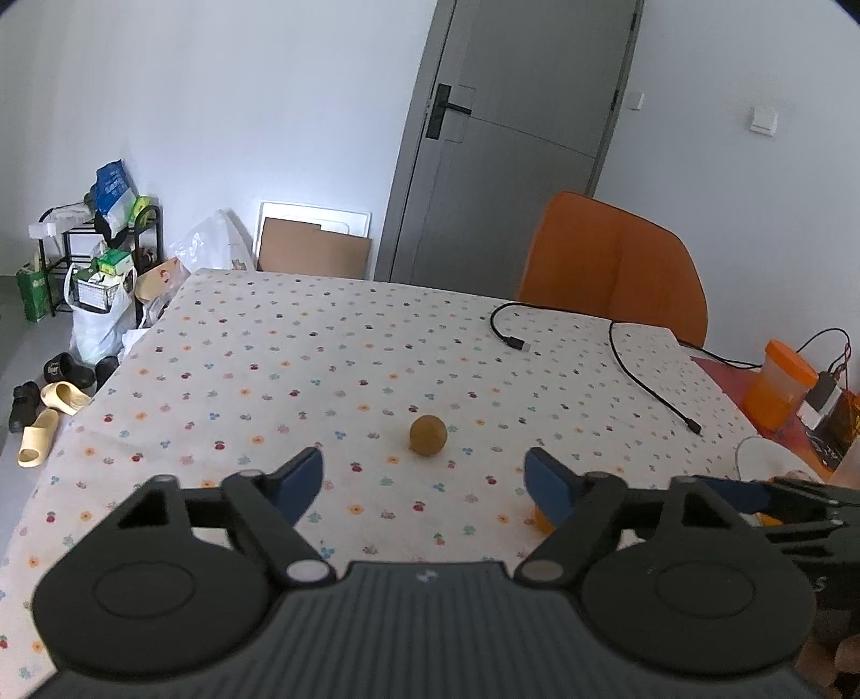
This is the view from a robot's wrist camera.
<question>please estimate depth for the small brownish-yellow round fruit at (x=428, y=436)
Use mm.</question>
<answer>252 millimeters or so.</answer>
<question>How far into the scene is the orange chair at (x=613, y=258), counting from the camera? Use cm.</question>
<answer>Close to 71.6 centimeters.</answer>
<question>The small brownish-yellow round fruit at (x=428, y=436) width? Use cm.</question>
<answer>2.5 centimeters or so.</answer>
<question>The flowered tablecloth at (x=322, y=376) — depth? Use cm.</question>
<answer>30.0 centimeters.</answer>
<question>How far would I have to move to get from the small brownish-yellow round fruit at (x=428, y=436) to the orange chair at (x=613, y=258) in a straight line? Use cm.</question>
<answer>64.2 centimeters or so.</answer>
